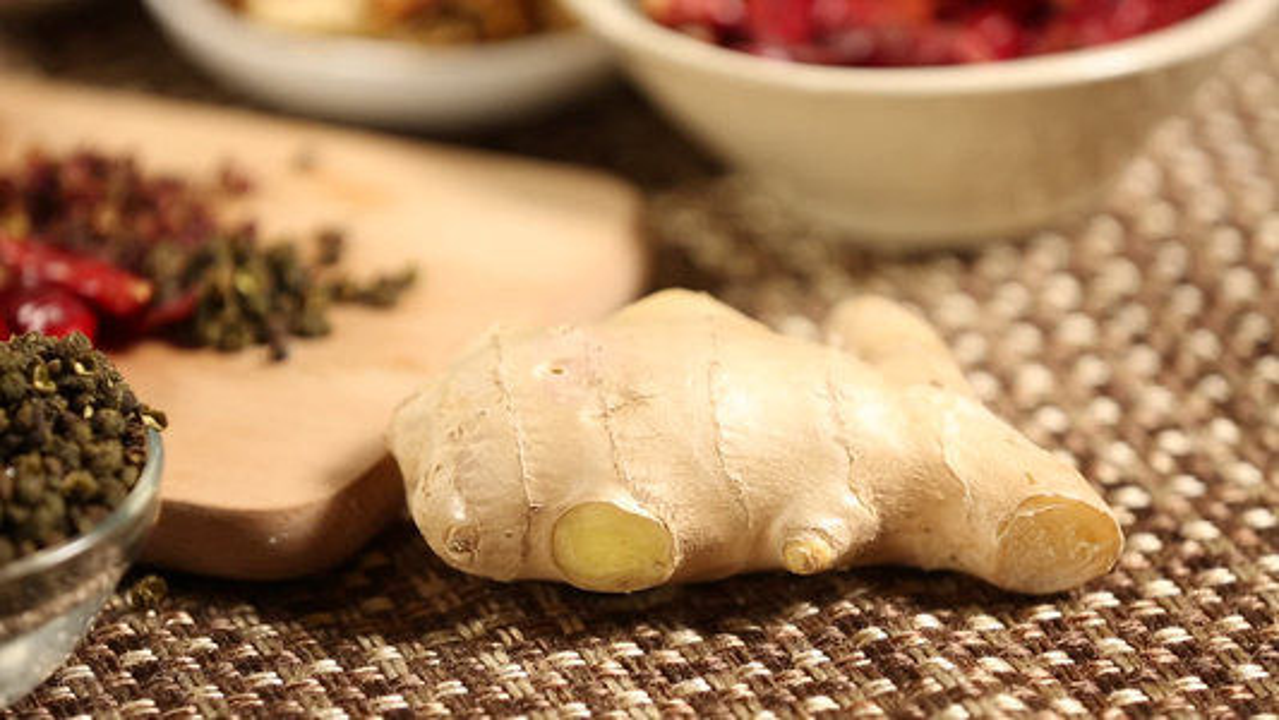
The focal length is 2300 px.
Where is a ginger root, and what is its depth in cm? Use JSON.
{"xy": [737, 457], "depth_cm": 34.1}
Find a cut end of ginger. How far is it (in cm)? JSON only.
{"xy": [1054, 546], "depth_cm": 34.3}
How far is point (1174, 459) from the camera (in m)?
0.388
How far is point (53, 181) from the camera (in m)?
0.443
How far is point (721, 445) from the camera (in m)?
0.341
